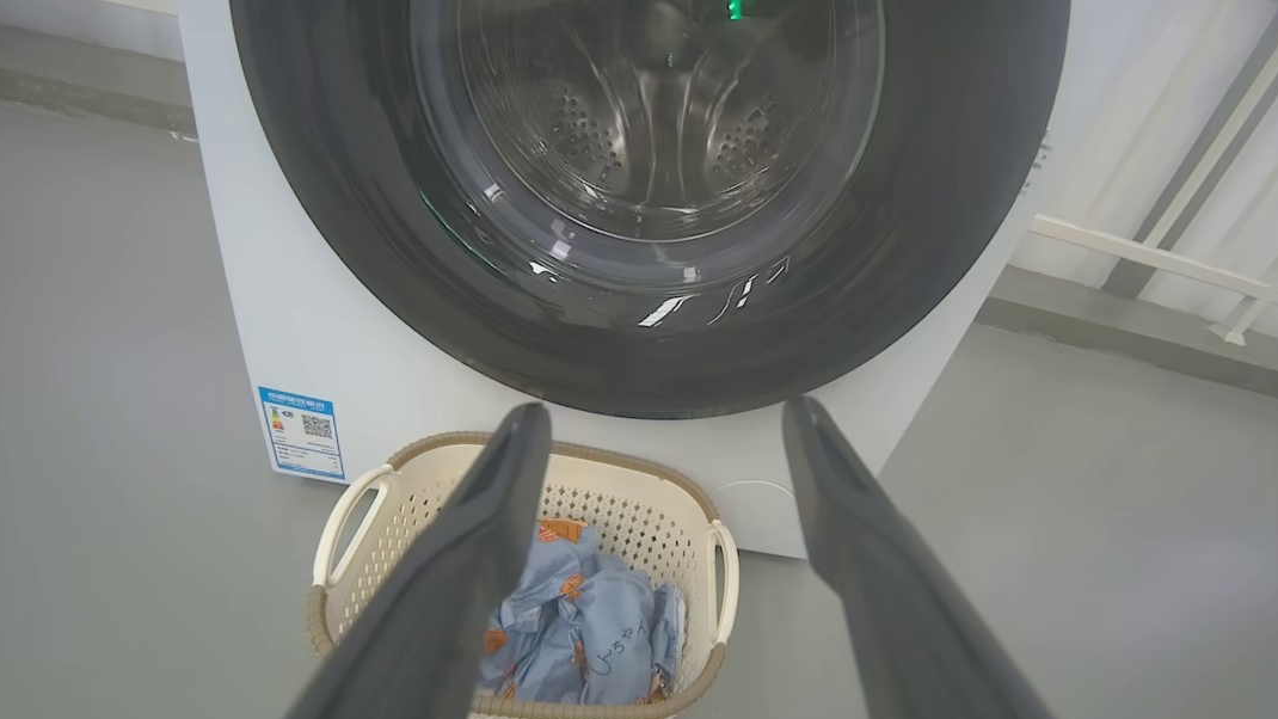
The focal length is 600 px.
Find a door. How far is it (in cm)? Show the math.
Pixel: (969, 133)
Edges: (275, 157), (1034, 157)
Apparent span = 1034 − 275 = 759 px
Actual span ≈ 47.2 cm
Depth = focal length × actual span / apparent span = 600 × 47.2 / 759 = 37.3 cm
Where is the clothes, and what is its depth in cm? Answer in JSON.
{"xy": [589, 635], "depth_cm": 45.5}
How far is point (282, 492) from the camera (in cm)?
58.8
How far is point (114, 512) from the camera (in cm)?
52.7
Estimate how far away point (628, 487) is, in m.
0.56
